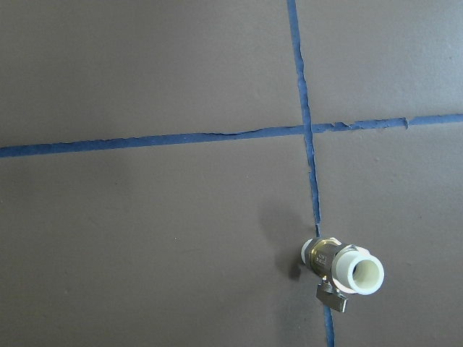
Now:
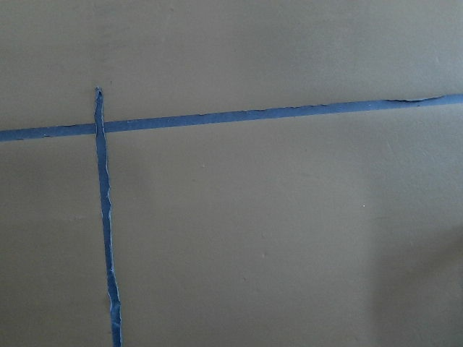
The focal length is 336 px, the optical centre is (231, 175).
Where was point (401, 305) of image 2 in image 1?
[212, 334]
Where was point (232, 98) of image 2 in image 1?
[36, 131]
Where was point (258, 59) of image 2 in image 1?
[66, 91]
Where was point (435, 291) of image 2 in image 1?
[246, 319]
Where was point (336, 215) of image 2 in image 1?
[146, 248]
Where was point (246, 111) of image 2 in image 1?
[51, 144]
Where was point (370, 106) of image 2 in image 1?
[184, 139]
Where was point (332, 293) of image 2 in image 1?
[140, 326]
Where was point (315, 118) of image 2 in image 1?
[126, 151]
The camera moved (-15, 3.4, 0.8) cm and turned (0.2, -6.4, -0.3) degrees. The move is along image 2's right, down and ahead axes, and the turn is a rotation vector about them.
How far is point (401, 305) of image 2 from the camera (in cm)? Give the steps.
Same point in image 1: (212, 334)
Lens distortion: small
Without the rotation = (212, 334) rotated by (-0.2, 6.4, 0.3) degrees = (249, 335)
Shift in x = 249 - 401 = -152 px
Pixels from centre = 249 - 231 = 18 px
Depth = (focal length * move right - pixels from centre * move ahead) / shift = (336 * (-15) - 18 * 0.8) / (-152) = (-5040 - 14.4) / (-152) = -5054.4 / (-152) = 33.3 cm
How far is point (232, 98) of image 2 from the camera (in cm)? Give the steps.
Same point in image 1: (36, 131)
Lens distortion: small
Without the rotation = (36, 131) rotated by (-0.2, 6.4, 0.3) degrees = (84, 134)
Shift in x = 84 - 232 = -148 px
Pixels from centre = 84 - 231 = -147 px
Depth = (focal length * move right - pixels from centre * move ahead) / shift = (336 * (-15) - (-147) * 0.8) / (-148) = (-5040 - (-117.6)) / (-148) = -4922.4 / (-148) = 33.3 cm
